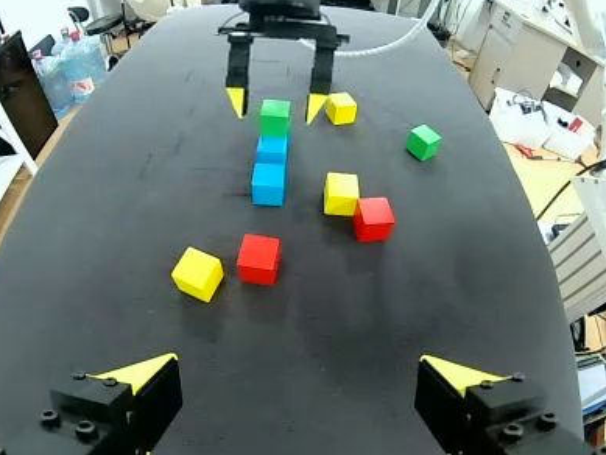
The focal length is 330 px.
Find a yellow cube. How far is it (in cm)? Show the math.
Pixel: (197, 273)
Edges: (188, 294), (207, 255)
Apparent size = √((207 − 188)² + (294 − 255)²) = 43 px
Actual size ≈ 3.6 cm
Distance from the camera = focal length × actual size ÷ apparent size = 330 × 3.6 ÷ 43 = 27.6 cm
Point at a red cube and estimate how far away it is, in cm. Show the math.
Pixel: (259, 256)
Edges: (254, 283), (262, 237)
Apparent size = √((262 − 254)² + (283 − 237)²) = 47 px
Actual size ≈ 3.9 cm
Distance from the camera = focal length × actual size ÷ apparent size = 330 × 3.9 ÷ 47 = 27.4 cm
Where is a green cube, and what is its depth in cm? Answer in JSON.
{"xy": [426, 141], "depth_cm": 36.0}
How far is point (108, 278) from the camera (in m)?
0.277
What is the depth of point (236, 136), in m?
0.389
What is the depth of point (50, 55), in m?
1.433
